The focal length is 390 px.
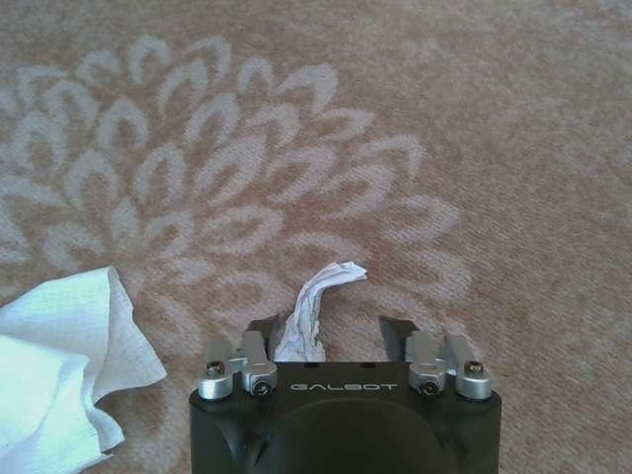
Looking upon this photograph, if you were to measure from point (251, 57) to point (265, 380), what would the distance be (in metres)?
0.28

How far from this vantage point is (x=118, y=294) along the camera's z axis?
0.23 metres

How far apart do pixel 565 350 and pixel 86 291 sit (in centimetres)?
28.2

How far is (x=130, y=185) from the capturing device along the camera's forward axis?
0.26 meters

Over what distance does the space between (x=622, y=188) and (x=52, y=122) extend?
41.7 centimetres

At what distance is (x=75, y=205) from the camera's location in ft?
0.84

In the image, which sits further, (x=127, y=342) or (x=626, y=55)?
(x=626, y=55)

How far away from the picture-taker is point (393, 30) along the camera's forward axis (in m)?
0.33

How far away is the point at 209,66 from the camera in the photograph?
312 mm

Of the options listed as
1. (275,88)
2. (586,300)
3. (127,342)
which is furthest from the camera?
(275,88)

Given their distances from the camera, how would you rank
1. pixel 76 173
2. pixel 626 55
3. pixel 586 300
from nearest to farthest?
pixel 586 300, pixel 76 173, pixel 626 55

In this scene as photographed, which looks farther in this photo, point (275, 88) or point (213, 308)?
point (275, 88)

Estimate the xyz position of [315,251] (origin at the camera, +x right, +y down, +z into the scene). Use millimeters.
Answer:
(3, 8, 244)

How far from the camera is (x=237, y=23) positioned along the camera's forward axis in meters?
0.33

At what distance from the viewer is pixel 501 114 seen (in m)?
0.30

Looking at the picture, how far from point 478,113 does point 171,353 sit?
0.28m

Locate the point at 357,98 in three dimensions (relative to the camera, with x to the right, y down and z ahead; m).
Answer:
(0.037, -0.110, 0.301)

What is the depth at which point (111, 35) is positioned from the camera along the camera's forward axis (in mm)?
326

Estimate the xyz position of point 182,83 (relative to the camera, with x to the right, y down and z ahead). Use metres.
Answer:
(-0.102, -0.123, 0.304)

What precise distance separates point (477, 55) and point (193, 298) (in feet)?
0.98

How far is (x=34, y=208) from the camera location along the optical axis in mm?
255

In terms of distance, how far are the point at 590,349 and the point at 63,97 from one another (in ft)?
1.32
